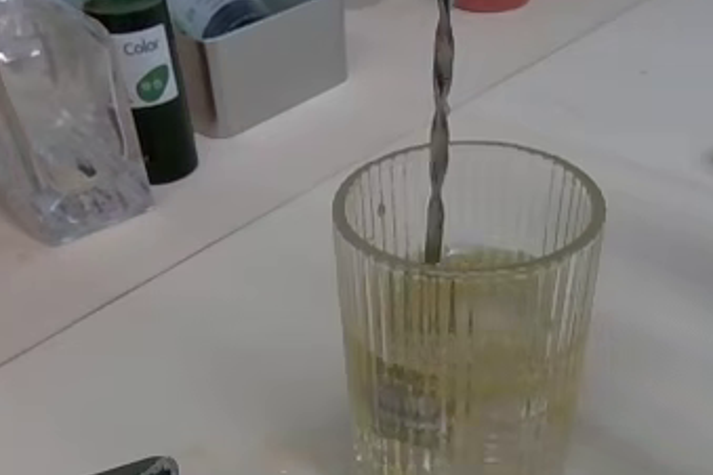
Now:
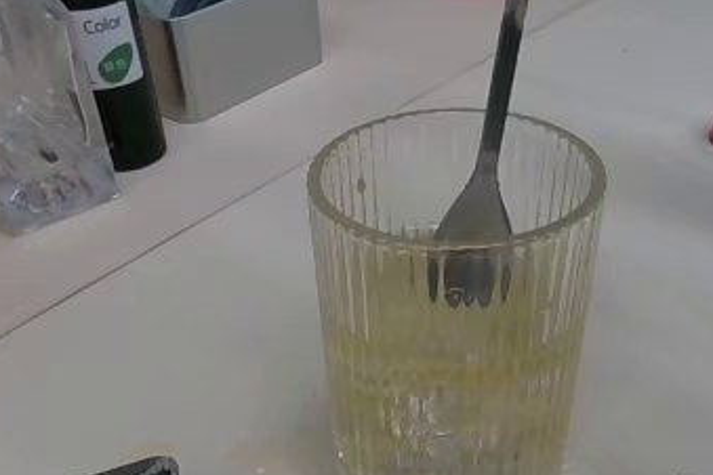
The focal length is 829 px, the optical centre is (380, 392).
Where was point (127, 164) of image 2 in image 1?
[161, 178]
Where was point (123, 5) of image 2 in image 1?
[160, 28]
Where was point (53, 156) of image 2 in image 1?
[92, 170]
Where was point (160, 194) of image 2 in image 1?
[192, 206]
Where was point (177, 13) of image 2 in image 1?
[210, 34]
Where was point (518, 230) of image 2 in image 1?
[525, 257]
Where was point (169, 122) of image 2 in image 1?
[201, 138]
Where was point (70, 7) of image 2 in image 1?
[111, 30]
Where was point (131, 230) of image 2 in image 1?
[164, 241]
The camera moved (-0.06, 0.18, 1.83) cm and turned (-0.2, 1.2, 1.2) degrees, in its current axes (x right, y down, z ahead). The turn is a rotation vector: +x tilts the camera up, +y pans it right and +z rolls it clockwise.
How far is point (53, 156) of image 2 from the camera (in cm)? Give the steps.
In image 1: (92, 170)
Lens distortion: small
Corrected for the turn = (92, 170) rotated by (0.2, -1.2, -1.2) degrees = (67, 172)
Shift in y = 172 - 156 = 16 px
Pixels from centre = 172 - 392 = -220 px
Depth = (focal length * move down - pixels from centre * move ahead) / shift = (829 * 0.18 - (-220) * 1.83) / 16 = (149.22 - (-402.6)) / 16 = 551.82 / 16 = 34.5 cm
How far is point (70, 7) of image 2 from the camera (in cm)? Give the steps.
In image 1: (111, 30)
Lens distortion: small
Corrected for the turn = (111, 30) rotated by (0.2, -1.2, -1.2) degrees = (84, 30)
Shift in y = 30 - 7 = 23 px
Pixels from centre = 30 - 392 = -362 px
Depth = (focal length * move down - pixels from centre * move ahead) / shift = (829 * 0.18 - (-362) * 1.83) / 23 = (149.22 - (-662.46)) / 23 = 811.68 / 23 = 35.3 cm
